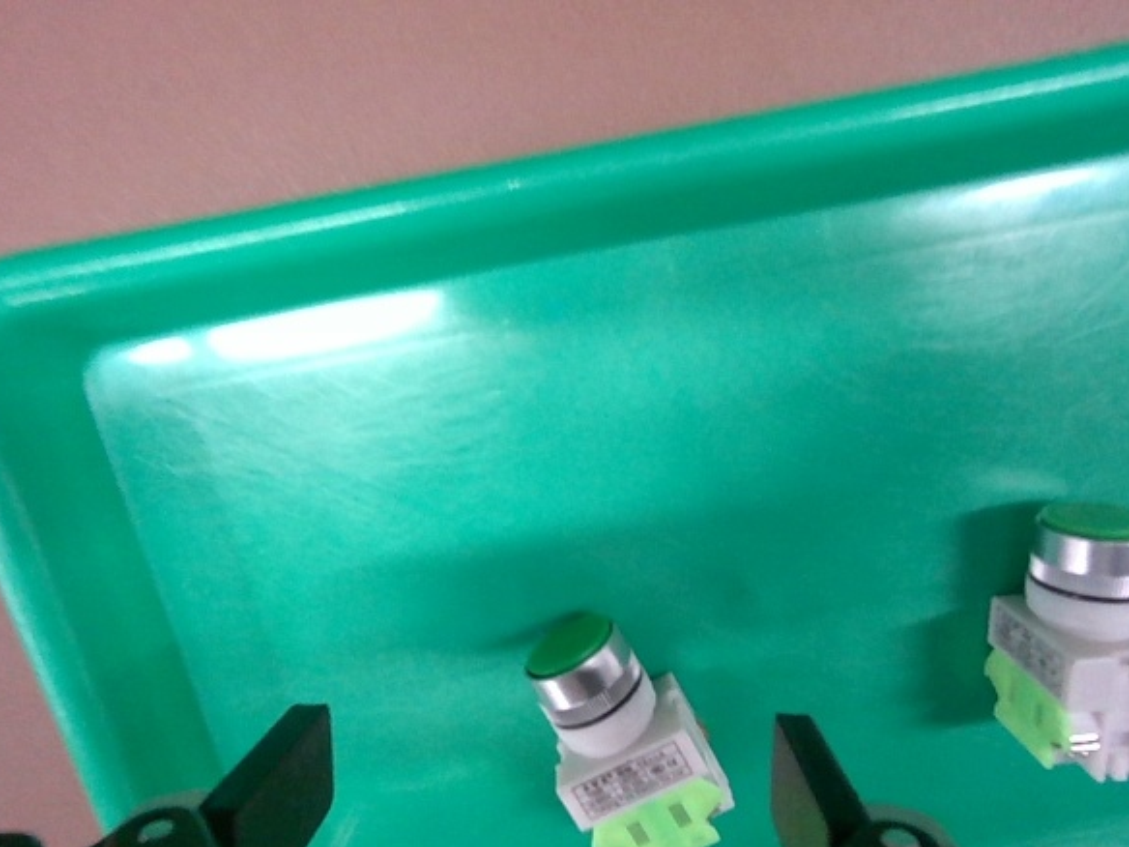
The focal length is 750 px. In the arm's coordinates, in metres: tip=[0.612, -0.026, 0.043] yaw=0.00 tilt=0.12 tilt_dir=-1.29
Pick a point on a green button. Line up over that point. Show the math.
Green button: pixel (623, 745)
Going straight down, the gripper lands at: (555, 707)
Error right in the image ≈ 0.017 m
Error up in the image ≈ -0.011 m
Image right, in the arm's axes = (cos(yaw), sin(yaw)) = (cos(0.00), sin(0.00)) = (1.000, 0.000)
Image up, in the arm's axes = (-sin(yaw), cos(yaw)) = (0.000, 1.000)
Move = error right × image right + error up × image up = 0.017 × (1.000, 0.000) + (-0.011) × (0.000, 1.000) = (0.017, -0.011) m
New position = tip + move = (0.612, -0.026) + (0.017, -0.011) = (0.629, -0.037) m
Length of the move = √(0.017² + (-0.011)²) = 0.02025 m
Lined up before the move (within 0.02 m)? 0.02025 ≥ 0.02, so no
